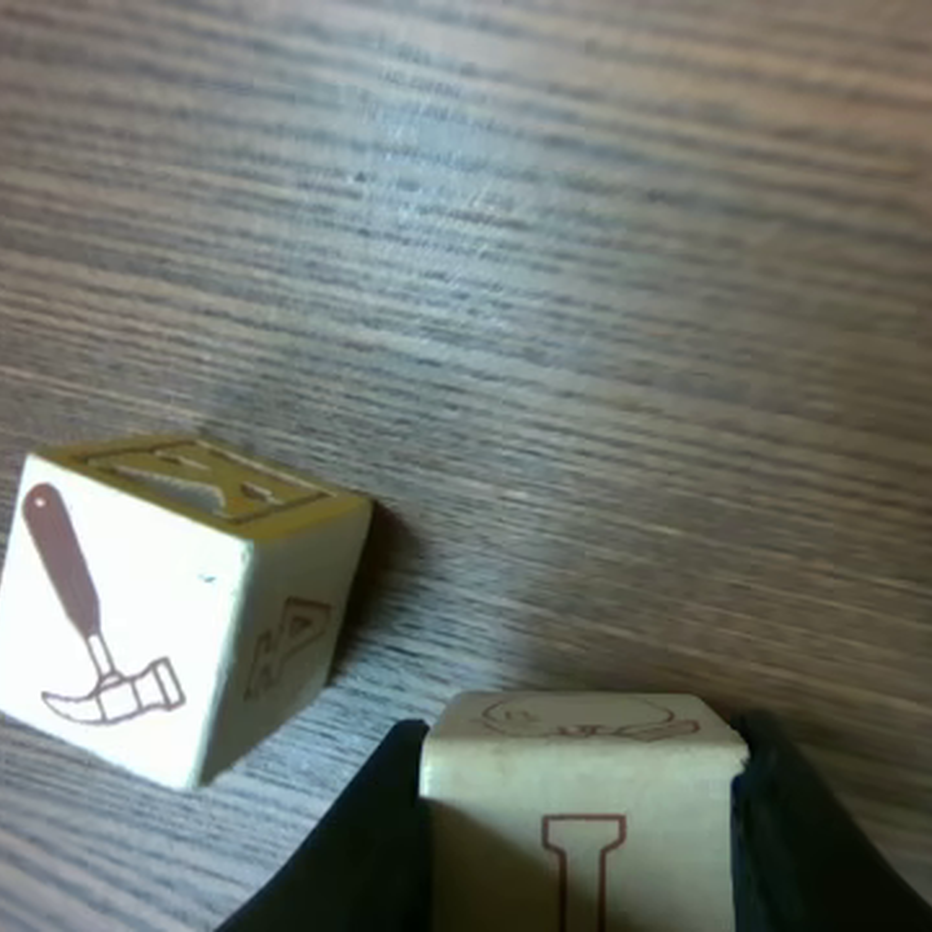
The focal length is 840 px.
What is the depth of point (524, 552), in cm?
11.2
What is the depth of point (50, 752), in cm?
13.1
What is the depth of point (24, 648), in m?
0.093
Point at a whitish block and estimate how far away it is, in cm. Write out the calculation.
Pixel: (576, 777)
Opposite edges: (431, 812), (731, 812)
Size in the image = 731 − 431 = 300 px
Real size ≈ 2.7 cm
Distance = focal length × real size ÷ size in the image = 840 × 2.7 ÷ 300 = 7.6 cm
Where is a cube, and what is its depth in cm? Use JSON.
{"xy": [185, 544], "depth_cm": 8.7}
